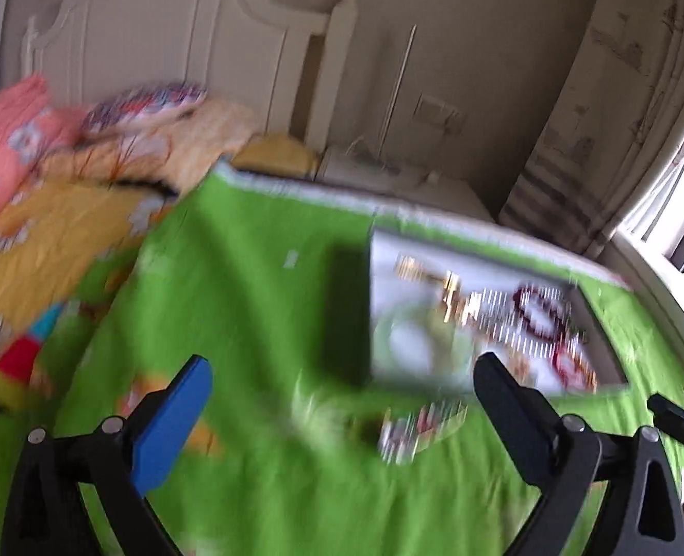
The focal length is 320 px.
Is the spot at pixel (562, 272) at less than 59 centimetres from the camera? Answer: Yep.
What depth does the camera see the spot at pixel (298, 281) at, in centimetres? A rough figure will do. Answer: ~27 centimetres.
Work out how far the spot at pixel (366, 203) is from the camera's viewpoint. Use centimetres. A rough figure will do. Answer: ~40 centimetres.
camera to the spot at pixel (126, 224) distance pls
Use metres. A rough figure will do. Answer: ~0.51 metres.
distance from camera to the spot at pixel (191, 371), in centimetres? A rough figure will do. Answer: ~9 centimetres.
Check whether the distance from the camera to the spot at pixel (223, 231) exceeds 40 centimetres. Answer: Nope.
